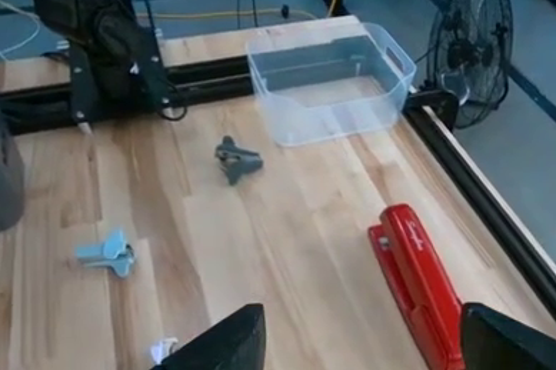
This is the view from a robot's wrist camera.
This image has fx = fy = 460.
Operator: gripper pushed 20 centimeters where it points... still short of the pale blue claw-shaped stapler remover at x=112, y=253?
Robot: yes
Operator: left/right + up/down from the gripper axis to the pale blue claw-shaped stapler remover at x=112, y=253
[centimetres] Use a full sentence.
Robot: To line the gripper up with the pale blue claw-shaped stapler remover at x=112, y=253 in its own frame, it should move 22.0 centimeters to the left and 11.2 centimeters down.
